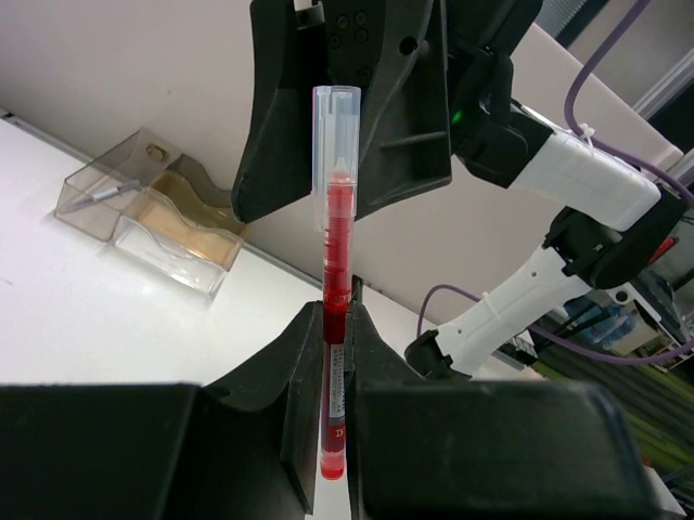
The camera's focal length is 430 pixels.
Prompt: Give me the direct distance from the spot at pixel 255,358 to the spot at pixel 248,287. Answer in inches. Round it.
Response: 24 in.

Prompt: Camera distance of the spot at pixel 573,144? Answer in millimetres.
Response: 339 mm.

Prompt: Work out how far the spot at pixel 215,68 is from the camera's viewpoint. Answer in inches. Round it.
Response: 27 in.

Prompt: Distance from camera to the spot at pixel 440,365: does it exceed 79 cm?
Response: No.

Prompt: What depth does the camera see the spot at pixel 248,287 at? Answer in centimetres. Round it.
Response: 70 cm.

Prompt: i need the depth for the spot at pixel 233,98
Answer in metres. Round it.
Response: 0.71 m.

